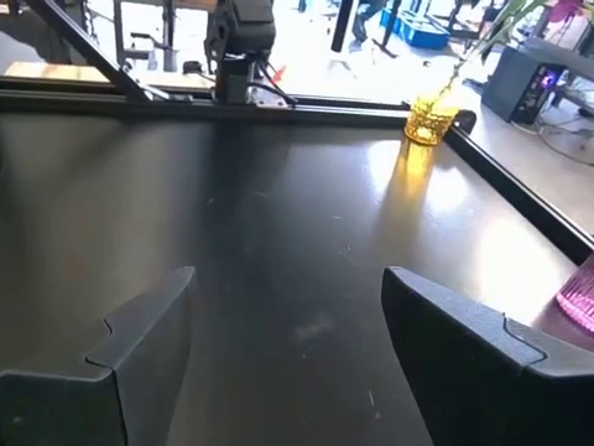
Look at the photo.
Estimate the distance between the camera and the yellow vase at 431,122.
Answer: 64.7 centimeters
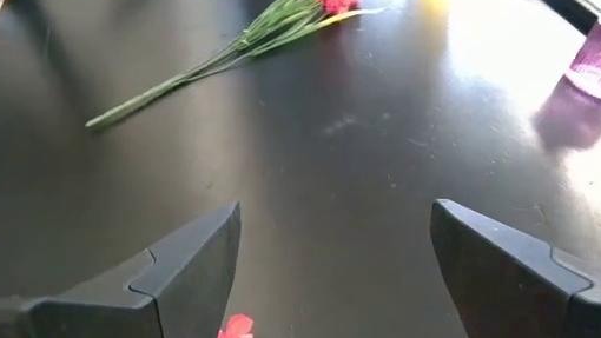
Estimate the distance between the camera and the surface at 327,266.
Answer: 27.6 centimeters
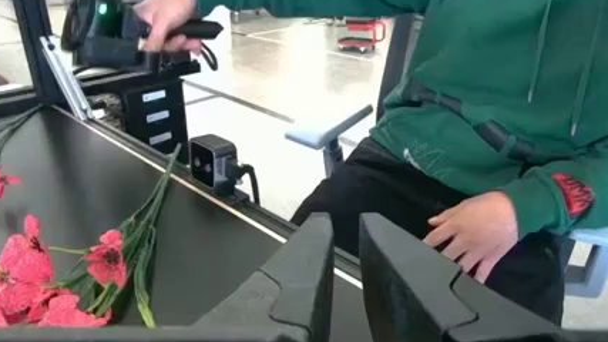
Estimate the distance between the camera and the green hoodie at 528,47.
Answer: 53.2 centimeters
